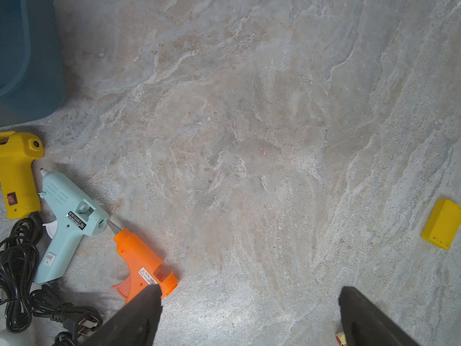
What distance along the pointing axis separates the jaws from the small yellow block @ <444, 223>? 0.160 m.
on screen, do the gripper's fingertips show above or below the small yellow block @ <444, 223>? Below.
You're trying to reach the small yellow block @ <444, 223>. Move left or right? Right.
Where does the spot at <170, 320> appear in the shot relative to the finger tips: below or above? Below.
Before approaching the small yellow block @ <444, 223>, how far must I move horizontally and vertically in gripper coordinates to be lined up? Right: 0.272 m; down: 0.080 m.
